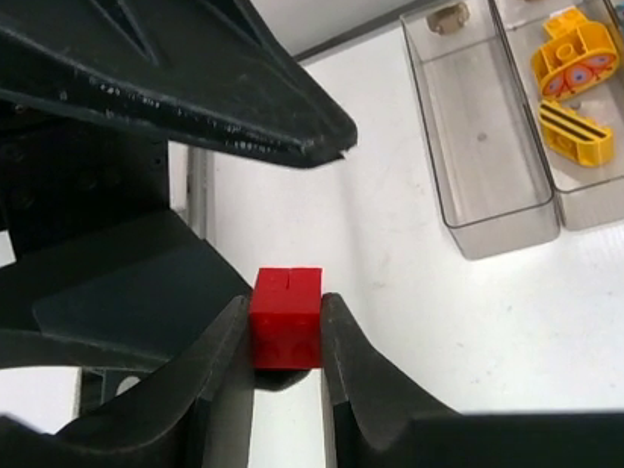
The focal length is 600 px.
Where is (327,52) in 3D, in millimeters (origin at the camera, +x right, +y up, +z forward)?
(20, 223, 732)

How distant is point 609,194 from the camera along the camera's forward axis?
1.329ft

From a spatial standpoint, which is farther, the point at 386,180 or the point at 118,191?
the point at 386,180

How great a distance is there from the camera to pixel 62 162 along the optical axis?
6.57 inches

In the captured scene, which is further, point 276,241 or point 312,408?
point 276,241

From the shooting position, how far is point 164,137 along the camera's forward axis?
108 millimetres

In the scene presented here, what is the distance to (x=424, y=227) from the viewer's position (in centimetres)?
50.7

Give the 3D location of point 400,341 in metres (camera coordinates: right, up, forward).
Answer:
(0.070, -0.084, 0.471)

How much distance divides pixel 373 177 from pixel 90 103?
1.501 ft

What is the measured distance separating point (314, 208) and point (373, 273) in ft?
0.314

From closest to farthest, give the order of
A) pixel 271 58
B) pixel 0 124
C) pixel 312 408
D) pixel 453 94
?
pixel 312 408, pixel 271 58, pixel 0 124, pixel 453 94

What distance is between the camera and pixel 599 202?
1.359 feet

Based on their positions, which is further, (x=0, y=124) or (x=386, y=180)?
(x=386, y=180)

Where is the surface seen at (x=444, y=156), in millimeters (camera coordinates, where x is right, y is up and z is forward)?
(117, 68, 530)

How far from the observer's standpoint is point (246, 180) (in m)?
0.621

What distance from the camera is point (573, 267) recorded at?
0.439 meters

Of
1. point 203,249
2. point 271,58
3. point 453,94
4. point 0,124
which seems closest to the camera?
point 271,58

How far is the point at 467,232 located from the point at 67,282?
323mm

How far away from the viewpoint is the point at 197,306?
162mm

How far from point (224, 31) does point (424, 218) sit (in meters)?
0.406

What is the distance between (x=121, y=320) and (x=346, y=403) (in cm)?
9.3

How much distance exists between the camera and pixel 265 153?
105 millimetres

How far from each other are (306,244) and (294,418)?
0.477 metres
